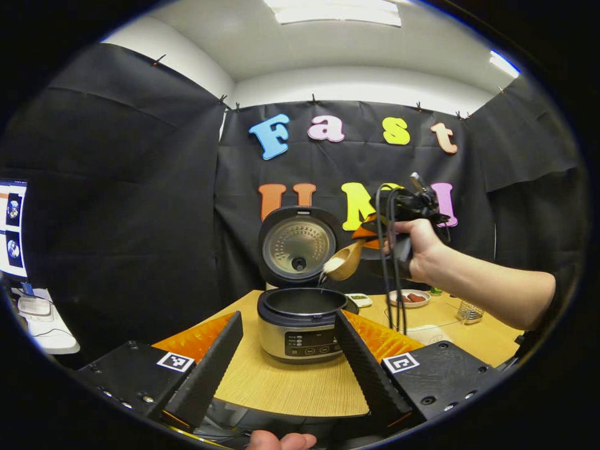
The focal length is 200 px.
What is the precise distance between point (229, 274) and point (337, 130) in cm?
112.8

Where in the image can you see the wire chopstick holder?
(470, 310)

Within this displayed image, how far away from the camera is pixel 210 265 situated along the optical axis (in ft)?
3.259

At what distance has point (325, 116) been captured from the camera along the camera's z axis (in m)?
1.051

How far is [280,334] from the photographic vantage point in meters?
0.302

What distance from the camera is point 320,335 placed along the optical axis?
0.300 meters

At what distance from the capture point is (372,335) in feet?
0.315

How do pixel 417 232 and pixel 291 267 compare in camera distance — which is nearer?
pixel 417 232

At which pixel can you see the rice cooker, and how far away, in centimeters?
(300,322), 31.2 centimeters

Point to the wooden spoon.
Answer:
(344, 263)

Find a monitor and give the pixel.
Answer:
[9,228]

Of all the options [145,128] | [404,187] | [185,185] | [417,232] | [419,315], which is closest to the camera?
[417,232]

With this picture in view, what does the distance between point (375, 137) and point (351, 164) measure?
0.257 meters

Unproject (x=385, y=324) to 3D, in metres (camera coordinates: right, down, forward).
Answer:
(0.263, 0.341, 0.494)

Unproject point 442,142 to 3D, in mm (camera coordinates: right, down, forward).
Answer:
(877, -577, 895)

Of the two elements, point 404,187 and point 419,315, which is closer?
point 419,315

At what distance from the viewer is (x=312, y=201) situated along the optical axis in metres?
1.037

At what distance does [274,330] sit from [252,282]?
0.782 meters

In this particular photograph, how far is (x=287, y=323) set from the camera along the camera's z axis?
0.306 metres

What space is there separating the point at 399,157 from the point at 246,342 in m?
1.190

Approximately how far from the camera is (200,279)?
0.918m
